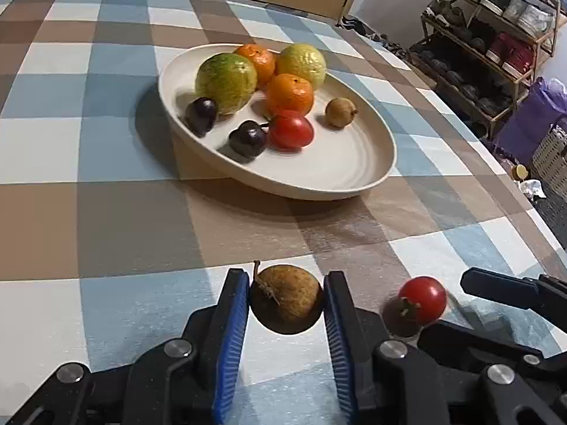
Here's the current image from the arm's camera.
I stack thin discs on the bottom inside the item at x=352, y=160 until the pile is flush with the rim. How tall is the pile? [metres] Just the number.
0.025
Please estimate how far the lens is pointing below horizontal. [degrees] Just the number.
43
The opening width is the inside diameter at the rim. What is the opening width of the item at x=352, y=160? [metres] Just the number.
0.177
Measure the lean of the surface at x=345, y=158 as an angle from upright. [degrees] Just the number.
88
